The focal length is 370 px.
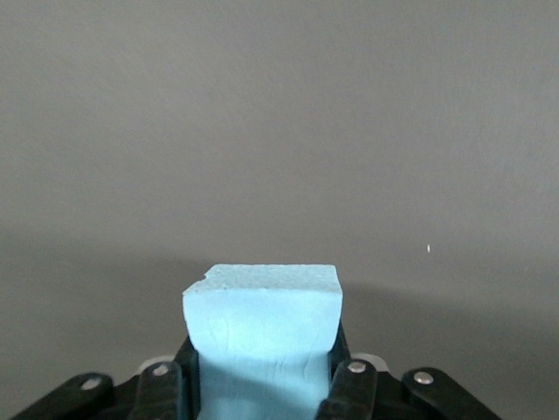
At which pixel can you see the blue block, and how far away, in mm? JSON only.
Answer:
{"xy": [262, 347], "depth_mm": 129}

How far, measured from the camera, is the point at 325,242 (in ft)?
0.944

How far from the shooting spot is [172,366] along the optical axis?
120 millimetres

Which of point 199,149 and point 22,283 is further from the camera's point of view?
point 22,283

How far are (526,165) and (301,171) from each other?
0.167 meters

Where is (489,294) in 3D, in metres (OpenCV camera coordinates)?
(0.161, 0.065, 0.277)

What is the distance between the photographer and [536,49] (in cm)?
26.1

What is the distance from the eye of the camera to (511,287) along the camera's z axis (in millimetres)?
275

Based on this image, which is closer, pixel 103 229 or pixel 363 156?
pixel 363 156

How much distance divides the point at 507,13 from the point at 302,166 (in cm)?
18.4

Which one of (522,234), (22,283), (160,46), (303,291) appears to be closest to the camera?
(303,291)

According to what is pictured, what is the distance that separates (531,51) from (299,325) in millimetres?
269

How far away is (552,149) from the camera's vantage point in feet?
0.868

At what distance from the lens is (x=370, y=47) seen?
273 millimetres

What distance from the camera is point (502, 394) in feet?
0.924

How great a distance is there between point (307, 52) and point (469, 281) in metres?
0.212

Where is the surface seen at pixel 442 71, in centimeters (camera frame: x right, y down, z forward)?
(12.0, -10.2, 26.9)

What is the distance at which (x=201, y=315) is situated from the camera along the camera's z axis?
0.426ft
